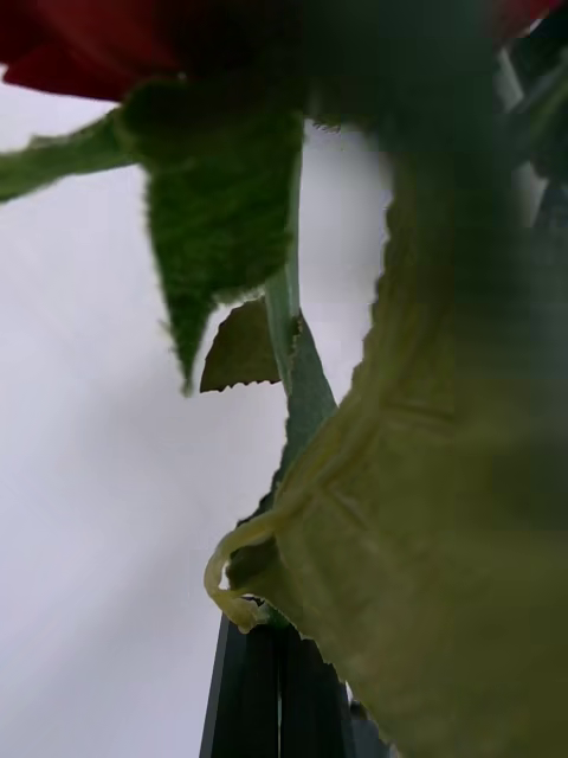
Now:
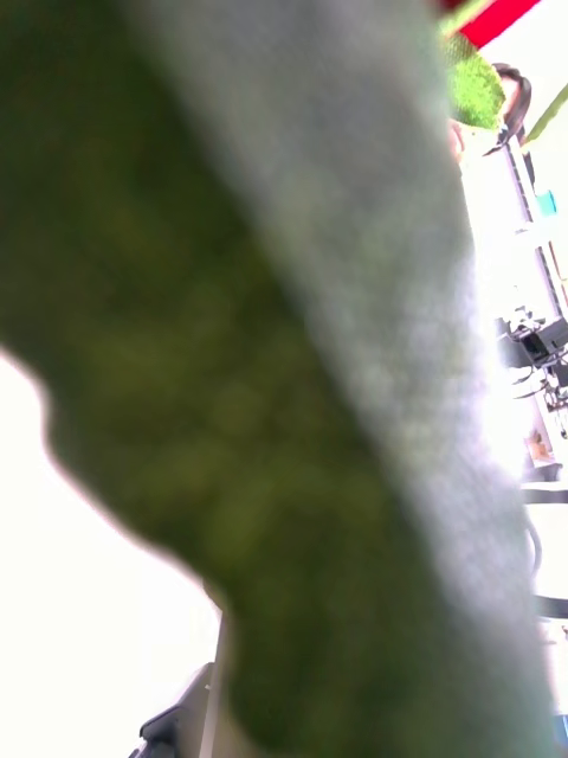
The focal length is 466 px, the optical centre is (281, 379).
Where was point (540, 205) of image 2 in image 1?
out of view
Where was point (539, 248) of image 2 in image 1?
out of view
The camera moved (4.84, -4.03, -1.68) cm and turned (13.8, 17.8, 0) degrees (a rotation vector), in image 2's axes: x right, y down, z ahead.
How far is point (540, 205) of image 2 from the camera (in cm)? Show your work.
In image 1: out of view, so can't triangulate
Depth by eye: about 462.3 cm
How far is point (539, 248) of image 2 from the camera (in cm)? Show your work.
In image 1: out of view, so can't triangulate
Depth by eye: about 474.3 cm
